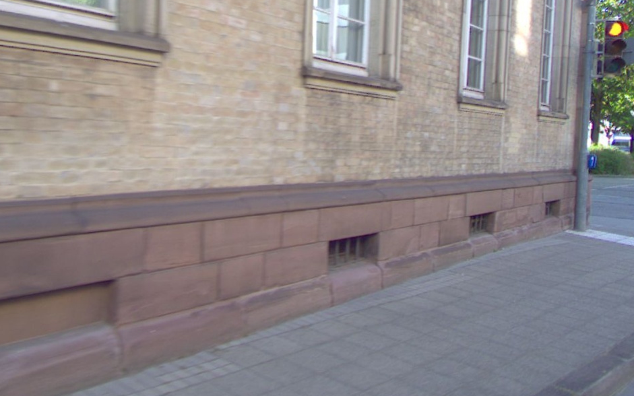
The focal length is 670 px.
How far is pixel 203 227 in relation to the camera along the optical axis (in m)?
4.06

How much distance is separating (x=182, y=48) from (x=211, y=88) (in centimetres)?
34

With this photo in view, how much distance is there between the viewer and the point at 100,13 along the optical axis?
359 cm

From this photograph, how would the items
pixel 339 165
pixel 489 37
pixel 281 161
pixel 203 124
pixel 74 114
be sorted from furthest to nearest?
pixel 489 37
pixel 339 165
pixel 281 161
pixel 203 124
pixel 74 114

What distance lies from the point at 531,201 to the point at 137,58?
7238 mm

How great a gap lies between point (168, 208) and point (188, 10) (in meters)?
1.16

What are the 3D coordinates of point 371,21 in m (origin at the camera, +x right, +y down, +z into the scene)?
(0.50, -1.55, 6.16)

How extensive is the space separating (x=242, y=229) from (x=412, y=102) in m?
2.81

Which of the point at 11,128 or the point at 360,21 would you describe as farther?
the point at 360,21

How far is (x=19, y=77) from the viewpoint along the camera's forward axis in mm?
2992

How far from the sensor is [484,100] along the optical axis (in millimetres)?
7976

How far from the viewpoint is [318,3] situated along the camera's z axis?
5475 mm

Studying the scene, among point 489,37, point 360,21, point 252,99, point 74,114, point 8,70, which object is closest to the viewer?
point 8,70

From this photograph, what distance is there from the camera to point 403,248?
6393 millimetres

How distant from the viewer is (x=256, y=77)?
4.50m

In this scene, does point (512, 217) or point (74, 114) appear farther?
point (512, 217)

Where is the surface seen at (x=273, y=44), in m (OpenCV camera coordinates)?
(-0.30, -1.04, 4.64)

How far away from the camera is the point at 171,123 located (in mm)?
3878

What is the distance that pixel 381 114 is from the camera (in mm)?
6033

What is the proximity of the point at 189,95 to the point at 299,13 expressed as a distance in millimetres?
1280

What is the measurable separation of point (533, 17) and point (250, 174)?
6.31m

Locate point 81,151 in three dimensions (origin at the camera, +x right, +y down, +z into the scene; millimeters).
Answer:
(-1217, -226, 3341)
